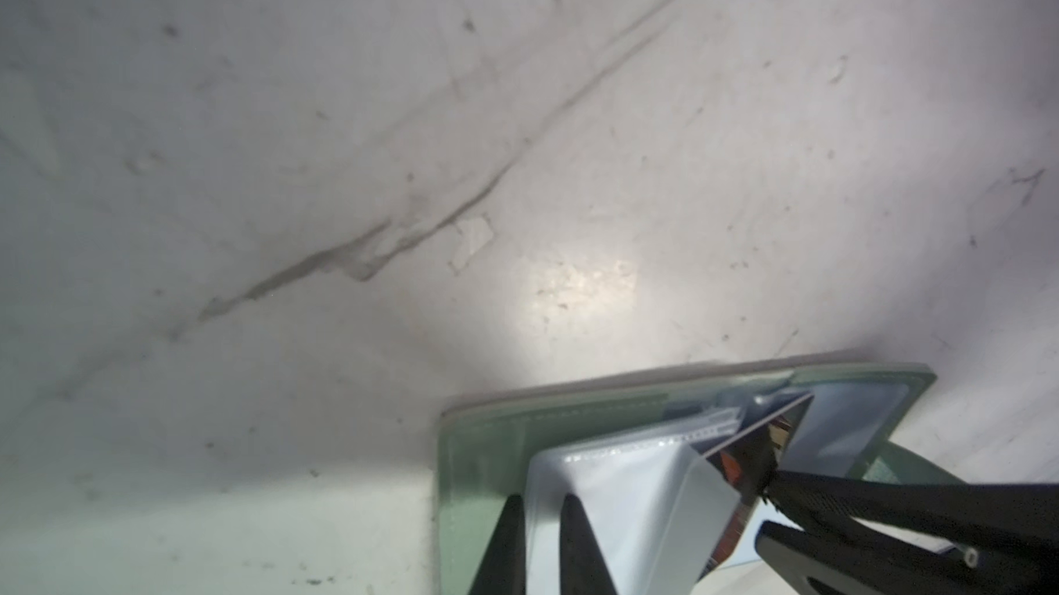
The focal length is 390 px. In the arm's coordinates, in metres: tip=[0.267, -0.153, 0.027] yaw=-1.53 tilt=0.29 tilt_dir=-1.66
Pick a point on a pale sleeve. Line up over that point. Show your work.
Pale sleeve: pixel (610, 496)
Going straight down, the gripper lands at: (542, 484)
Gap right in the image ≈ 0.020 m
Gap up in the image ≈ -0.013 m
Image right, in the arm's axes = (cos(yaw), sin(yaw)) = (cos(-1.53), sin(-1.53)) = (0.041, -0.999)
Image up, in the arm's axes = (-sin(yaw), cos(yaw)) = (0.999, 0.041)
Move = gap right × image right + gap up × image up = 0.020 × (0.041, -0.999) + (-0.013) × (0.999, 0.041) = (-0.012, -0.021) m
Goal = tip + move = (0.267, -0.153) + (-0.012, -0.021) = (0.255, -0.174) m
Length of the move = √((-0.012)² + (-0.021)²) = 0.024 m
Lined up before the move (within 0.02 m)? 0.024 ≥ 0.02, so no
